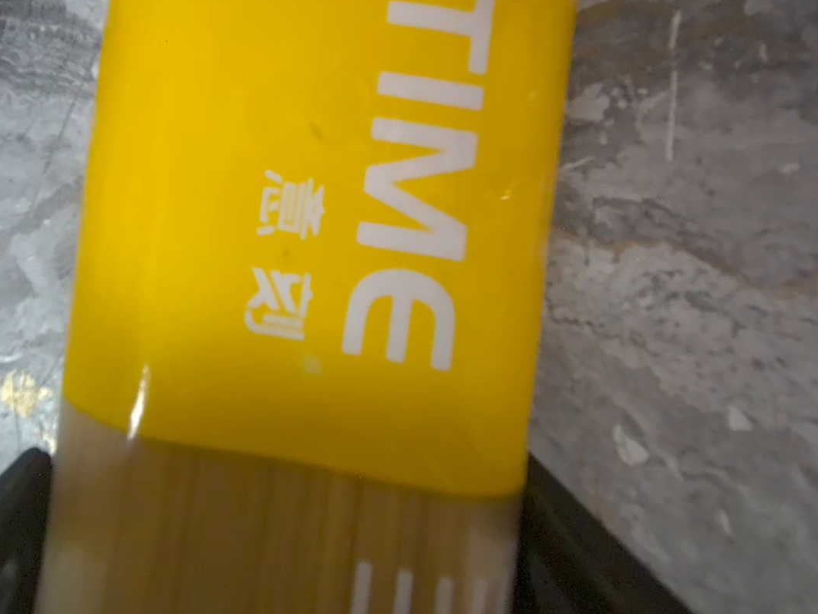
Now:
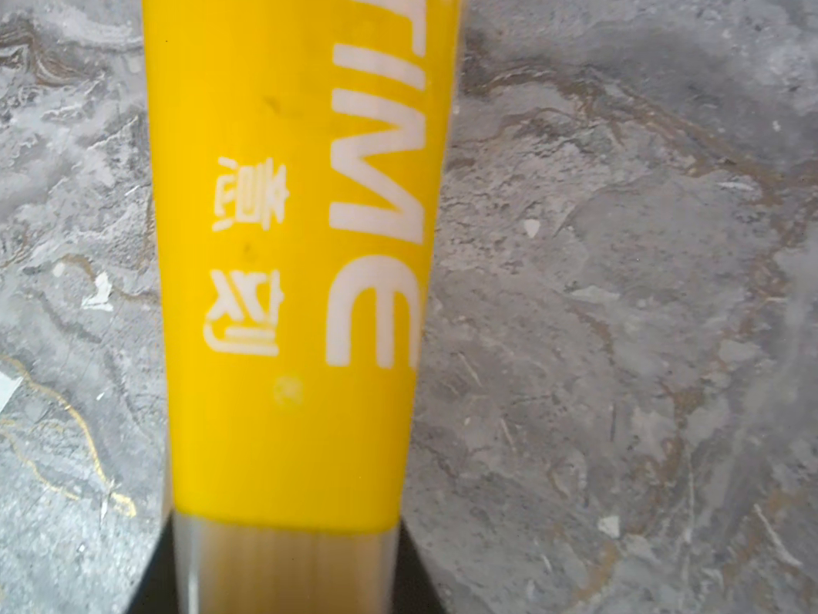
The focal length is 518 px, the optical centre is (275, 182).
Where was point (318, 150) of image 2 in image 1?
moved
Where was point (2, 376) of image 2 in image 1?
hidden
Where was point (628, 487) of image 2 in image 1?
out of view
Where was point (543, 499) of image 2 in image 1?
out of view
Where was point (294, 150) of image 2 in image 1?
moved
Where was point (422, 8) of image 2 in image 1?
moved
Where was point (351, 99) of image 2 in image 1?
moved
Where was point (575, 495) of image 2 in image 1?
out of view
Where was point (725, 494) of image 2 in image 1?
out of view
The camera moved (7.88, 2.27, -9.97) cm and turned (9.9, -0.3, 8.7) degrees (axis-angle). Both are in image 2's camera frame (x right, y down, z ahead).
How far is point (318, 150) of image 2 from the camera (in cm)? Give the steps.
Match in image 1: it moved, so can't triangulate
Depth ~ 6.8 cm
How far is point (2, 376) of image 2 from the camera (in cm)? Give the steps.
Match in image 1: hidden, so can't triangulate
Depth ~ 19.1 cm
